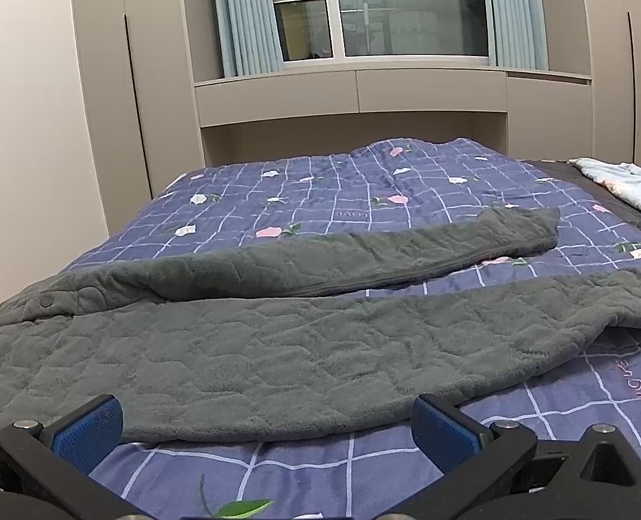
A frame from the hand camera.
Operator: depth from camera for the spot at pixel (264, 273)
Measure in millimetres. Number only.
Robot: 473
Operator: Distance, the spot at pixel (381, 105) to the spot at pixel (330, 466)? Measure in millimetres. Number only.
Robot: 1723
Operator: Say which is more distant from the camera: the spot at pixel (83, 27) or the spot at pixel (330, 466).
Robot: spot at pixel (83, 27)
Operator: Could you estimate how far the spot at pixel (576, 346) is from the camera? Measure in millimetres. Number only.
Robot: 300
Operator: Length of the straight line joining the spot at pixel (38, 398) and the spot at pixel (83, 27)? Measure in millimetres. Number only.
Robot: 1970
